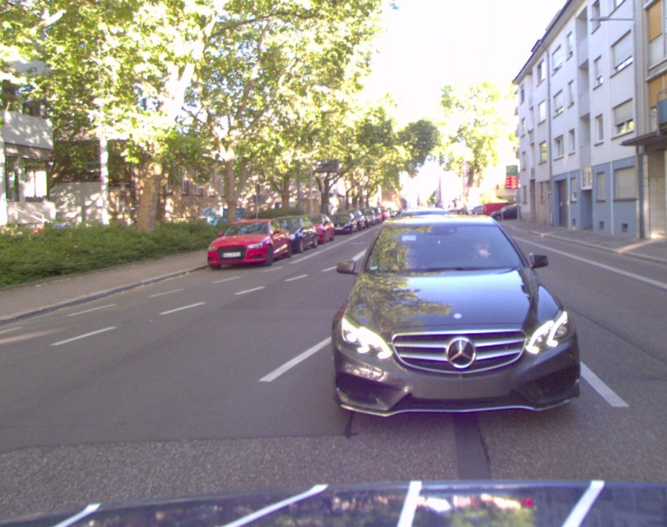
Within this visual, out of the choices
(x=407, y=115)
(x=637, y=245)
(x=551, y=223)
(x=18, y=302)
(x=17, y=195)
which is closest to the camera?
(x=18, y=302)

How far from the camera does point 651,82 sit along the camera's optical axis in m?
17.7

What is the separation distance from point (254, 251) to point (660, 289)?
10606mm

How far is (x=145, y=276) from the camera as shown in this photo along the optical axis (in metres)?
15.6

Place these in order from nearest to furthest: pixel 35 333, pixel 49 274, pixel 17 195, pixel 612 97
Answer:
pixel 35 333, pixel 49 274, pixel 612 97, pixel 17 195

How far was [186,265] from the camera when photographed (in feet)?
59.7

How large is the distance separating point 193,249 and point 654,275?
16.1 metres

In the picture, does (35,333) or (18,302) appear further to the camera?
(18,302)

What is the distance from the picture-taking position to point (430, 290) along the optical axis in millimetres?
4661

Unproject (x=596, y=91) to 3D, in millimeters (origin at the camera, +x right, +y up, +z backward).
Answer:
(12925, 8376, -24003)

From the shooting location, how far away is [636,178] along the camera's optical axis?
65.6ft

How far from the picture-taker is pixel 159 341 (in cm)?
790

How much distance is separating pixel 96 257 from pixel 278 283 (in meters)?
5.68

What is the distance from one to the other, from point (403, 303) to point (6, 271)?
11.5 meters

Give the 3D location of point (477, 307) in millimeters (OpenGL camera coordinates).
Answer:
(1139, -338, -4087)

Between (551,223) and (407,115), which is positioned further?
(407,115)

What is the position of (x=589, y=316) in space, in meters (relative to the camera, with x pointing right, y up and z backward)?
(3.91, -0.80, -7.74)

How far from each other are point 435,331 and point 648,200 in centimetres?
1899

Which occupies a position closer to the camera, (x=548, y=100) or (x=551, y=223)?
(x=548, y=100)

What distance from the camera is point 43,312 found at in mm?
10796

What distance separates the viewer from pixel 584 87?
26.8 metres

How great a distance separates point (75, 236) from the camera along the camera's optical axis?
16949mm

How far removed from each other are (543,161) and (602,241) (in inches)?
684
